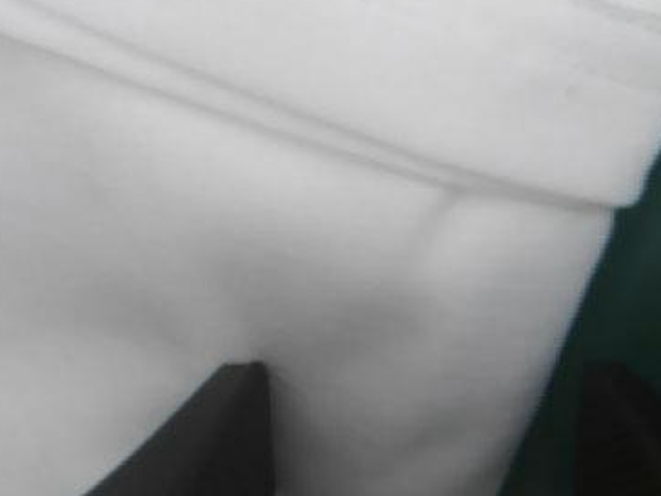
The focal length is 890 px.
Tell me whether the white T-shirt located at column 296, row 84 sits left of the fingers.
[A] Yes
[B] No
A
